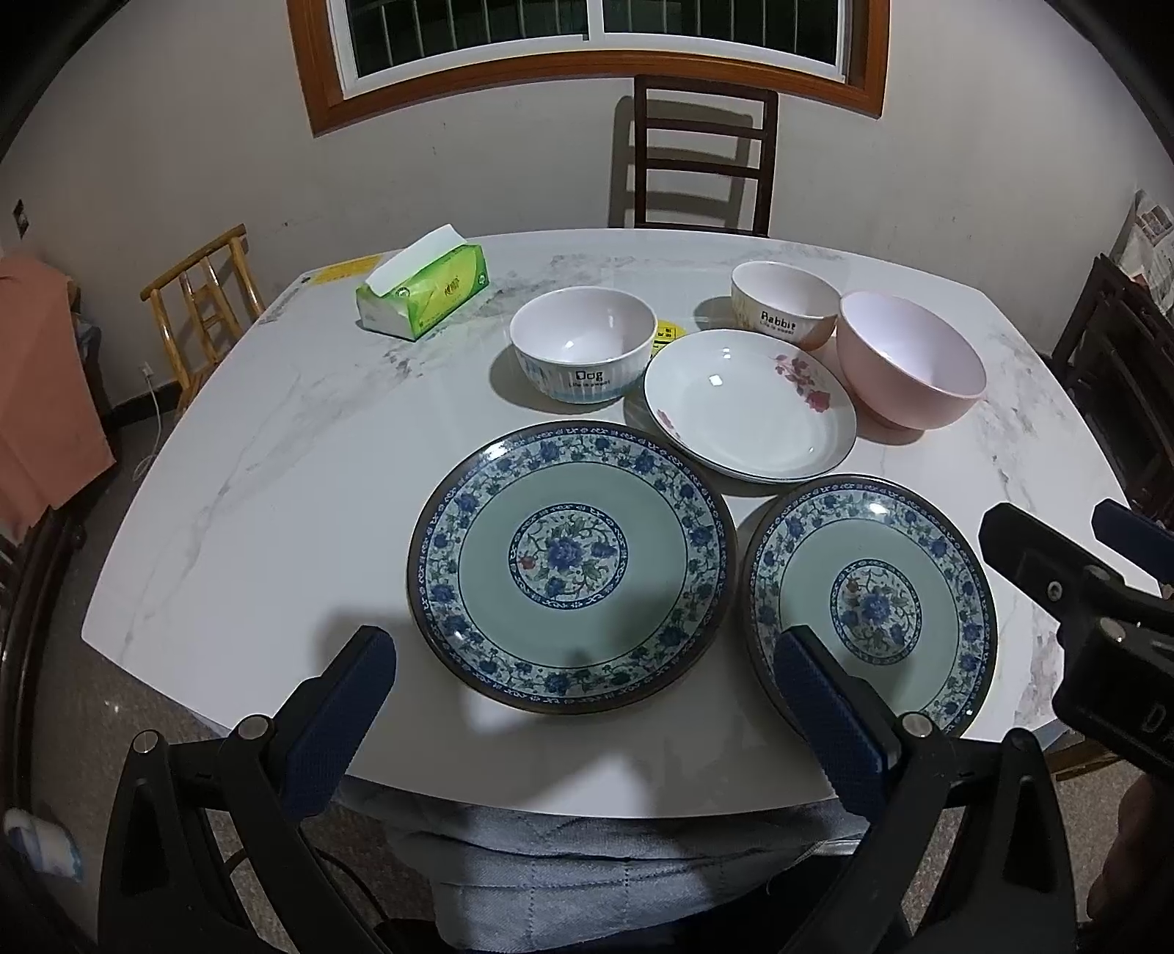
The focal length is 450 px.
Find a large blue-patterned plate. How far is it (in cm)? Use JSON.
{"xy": [572, 558], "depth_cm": 27.6}
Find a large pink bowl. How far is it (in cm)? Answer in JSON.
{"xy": [902, 379], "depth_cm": 26.3}
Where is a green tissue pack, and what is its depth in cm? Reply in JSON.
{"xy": [438, 273], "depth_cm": 42.8}
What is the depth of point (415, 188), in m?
0.949
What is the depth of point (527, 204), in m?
1.021
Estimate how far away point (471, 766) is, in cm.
20.9
